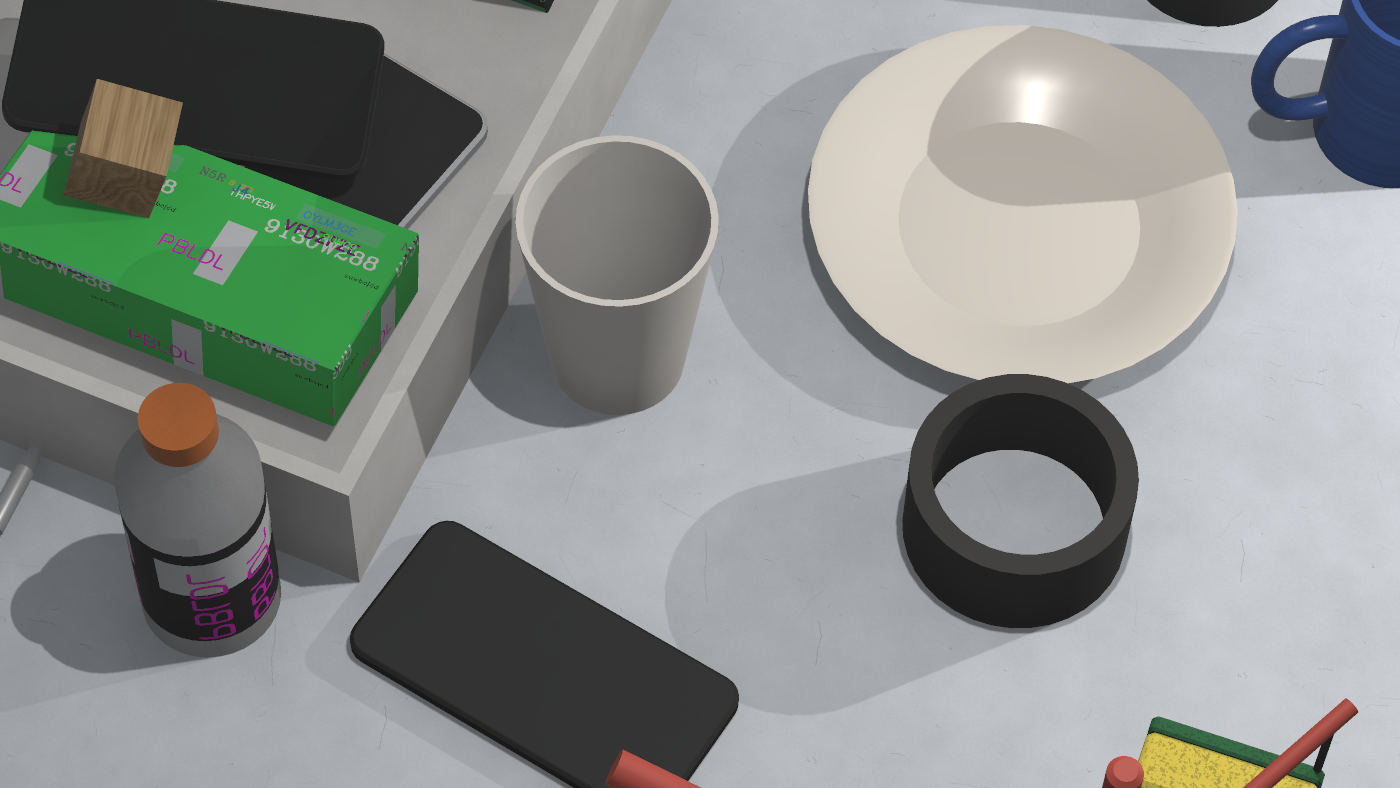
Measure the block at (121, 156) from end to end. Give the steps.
Physical span ≈ 5.0 cm
Edge pixels: (108, 206), (139, 91)
Apparent span = √((139 − 108)² + (206 − 91)²) = 119 px
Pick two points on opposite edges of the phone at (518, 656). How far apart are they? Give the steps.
Physical span ≈ 15.2 cm
Edge pixels: (388, 581), (700, 761)
Apparent span = √((700 − 388)² + (761 − 581)²) = 360 px
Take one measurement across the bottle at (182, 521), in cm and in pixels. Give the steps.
Physical span ≈ 5.7 cm
Edge pixels: (125, 534), (267, 504)
Apparent span = √((267 − 125)² + (534 − 504)²) = 145 px
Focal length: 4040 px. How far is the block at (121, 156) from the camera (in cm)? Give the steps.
Distance from the camera = focal length × physical span ÷ apparent span = 4040 × 5.0 ÷ 119 = 169.7 cm
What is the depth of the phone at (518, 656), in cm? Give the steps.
Distance from the camera = focal length × physical span ÷ apparent span = 4040 × 15.2 ÷ 360 = 170.6 cm
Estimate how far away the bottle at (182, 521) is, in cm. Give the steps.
Distance from the camera = focal length × physical span ÷ apparent span = 4040 × 5.7 ÷ 145 = 158.8 cm
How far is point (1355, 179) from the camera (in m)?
1.790
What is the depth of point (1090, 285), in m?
1.755
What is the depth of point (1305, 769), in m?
1.411
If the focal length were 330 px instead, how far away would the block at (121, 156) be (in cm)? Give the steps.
Distance from the camera = focal length × physical span ÷ apparent span = 330 × 5.0 ÷ 119 = 13.9 cm
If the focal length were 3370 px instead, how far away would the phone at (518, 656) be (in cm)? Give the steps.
Distance from the camera = focal length × physical span ÷ apparent span = 3370 × 15.2 ÷ 360 = 142.3 cm
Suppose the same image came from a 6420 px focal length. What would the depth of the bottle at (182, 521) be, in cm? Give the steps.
Distance from the camera = focal length × physical span ÷ apparent span = 6420 × 5.7 ÷ 145 = 252.4 cm
